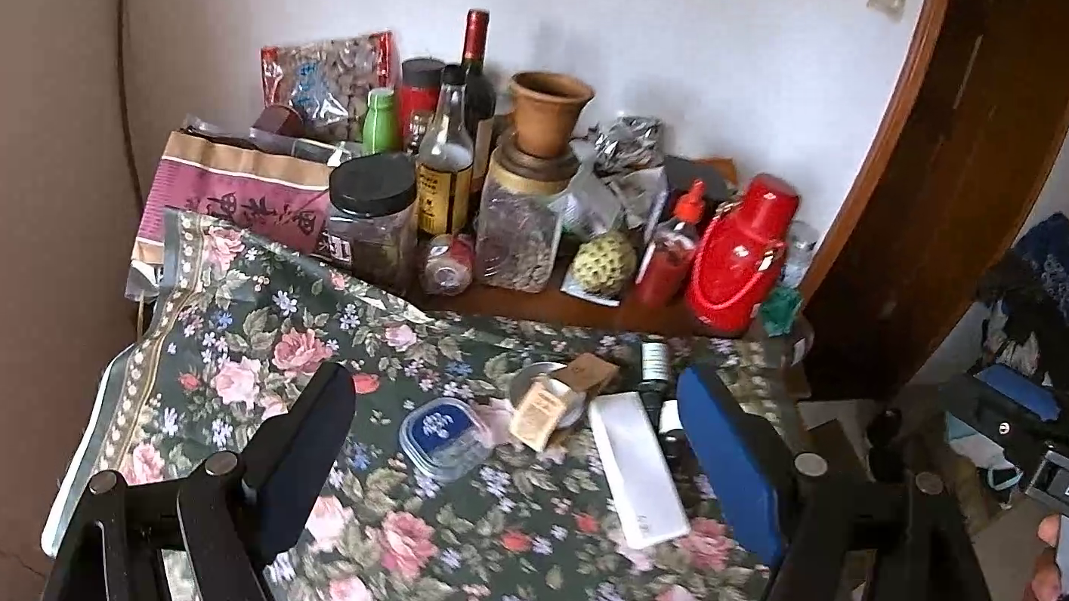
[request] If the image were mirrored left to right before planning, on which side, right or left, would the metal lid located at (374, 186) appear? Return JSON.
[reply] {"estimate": "right"}
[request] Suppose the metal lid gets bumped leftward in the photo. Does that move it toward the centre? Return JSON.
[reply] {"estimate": "no"}
